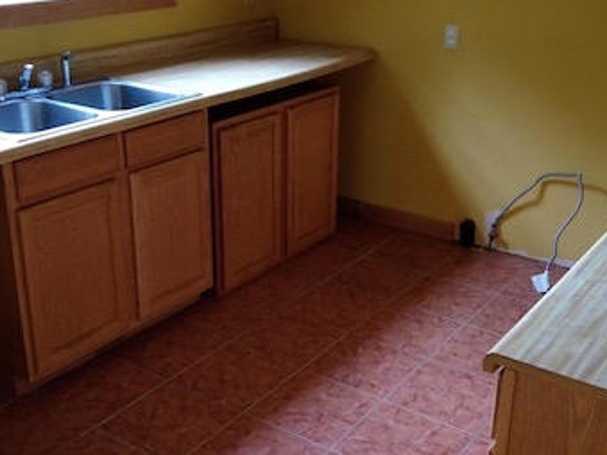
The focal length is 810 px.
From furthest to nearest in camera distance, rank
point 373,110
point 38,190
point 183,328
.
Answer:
point 373,110, point 183,328, point 38,190

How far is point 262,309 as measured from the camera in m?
3.22

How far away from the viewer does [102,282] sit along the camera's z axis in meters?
2.71

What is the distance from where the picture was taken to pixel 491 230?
3.78m

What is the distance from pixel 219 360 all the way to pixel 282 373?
24cm

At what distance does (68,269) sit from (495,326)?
1604mm

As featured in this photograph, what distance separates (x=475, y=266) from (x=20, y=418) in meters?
2.06

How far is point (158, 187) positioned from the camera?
282cm

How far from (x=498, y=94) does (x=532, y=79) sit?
17 centimetres

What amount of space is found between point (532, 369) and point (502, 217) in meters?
2.52

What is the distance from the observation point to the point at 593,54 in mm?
3275

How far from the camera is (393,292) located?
3.38 meters

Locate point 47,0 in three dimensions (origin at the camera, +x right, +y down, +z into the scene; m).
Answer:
(-0.93, -0.82, 2.93)

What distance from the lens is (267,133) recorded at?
10.8ft

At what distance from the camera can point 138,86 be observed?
9.98 ft

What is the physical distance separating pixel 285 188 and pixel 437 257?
0.80m

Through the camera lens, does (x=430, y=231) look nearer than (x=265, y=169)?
No

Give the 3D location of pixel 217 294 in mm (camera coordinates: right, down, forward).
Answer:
(-352, 275, 3289)

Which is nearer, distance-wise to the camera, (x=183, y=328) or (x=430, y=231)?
(x=183, y=328)

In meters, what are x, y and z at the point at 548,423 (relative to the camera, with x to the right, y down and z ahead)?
(0.40, 0.32, 1.31)

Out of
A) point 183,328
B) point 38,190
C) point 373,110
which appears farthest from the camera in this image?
point 373,110

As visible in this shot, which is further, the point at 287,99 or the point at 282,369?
the point at 287,99

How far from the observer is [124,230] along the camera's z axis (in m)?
2.74
